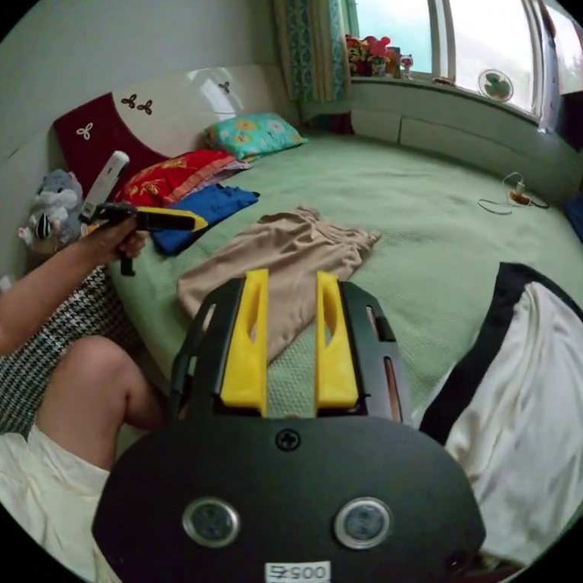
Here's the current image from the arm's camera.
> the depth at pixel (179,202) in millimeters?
658
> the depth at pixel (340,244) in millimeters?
434
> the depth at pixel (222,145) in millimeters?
937
